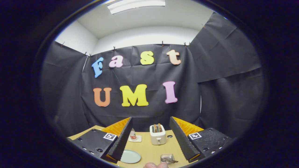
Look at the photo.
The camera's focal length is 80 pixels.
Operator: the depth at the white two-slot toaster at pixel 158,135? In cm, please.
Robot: Around 43.7cm
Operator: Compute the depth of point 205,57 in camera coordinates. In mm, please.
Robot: Around 670mm
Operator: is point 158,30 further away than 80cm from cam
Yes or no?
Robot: Yes
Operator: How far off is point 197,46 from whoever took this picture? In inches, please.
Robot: Around 30.2in
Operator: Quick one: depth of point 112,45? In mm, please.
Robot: Around 1200mm
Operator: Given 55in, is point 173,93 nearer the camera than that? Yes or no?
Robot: Yes
